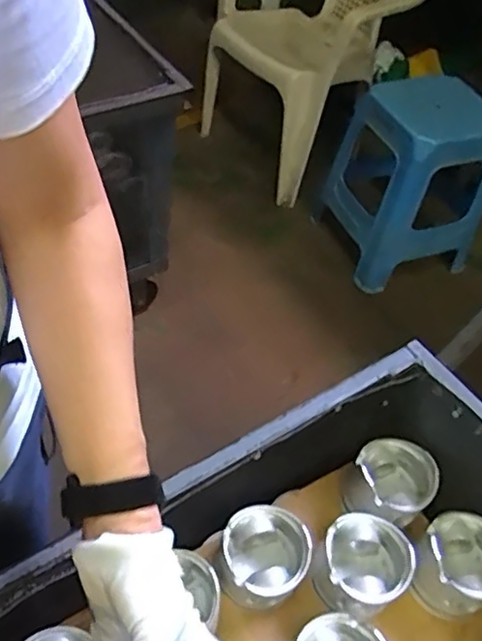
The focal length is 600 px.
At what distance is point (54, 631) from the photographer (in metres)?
0.564

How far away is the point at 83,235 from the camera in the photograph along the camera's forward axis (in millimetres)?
368

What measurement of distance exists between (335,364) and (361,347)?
0.280 ft

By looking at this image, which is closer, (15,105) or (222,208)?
(15,105)

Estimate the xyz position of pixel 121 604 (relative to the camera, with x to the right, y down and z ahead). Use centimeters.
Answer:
(-7.4, 17.5, 36.6)

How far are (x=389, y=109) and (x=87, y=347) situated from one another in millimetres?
1279

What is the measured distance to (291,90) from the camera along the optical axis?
5.192 ft

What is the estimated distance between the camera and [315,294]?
1.727 meters

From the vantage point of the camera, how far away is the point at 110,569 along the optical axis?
373 millimetres

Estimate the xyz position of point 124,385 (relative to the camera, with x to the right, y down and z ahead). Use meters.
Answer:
(-0.077, 0.043, 0.392)

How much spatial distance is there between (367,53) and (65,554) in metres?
1.627

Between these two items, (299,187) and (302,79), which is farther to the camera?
(299,187)

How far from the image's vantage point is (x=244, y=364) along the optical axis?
1.608 meters

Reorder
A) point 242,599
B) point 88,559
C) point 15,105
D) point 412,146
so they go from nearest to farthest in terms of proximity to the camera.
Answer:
point 15,105, point 88,559, point 242,599, point 412,146

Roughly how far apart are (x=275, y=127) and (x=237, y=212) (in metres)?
0.293

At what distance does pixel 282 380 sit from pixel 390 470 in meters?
0.797

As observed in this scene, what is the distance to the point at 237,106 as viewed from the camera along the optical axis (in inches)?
78.67

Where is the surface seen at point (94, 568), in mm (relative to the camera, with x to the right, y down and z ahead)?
(-95, 161, 383)

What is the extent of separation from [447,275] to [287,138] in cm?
59.8

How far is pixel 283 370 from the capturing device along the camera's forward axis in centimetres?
156.5

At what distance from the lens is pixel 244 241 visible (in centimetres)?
180.2

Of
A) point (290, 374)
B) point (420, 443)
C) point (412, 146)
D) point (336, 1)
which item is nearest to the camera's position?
point (420, 443)

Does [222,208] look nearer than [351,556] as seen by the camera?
No
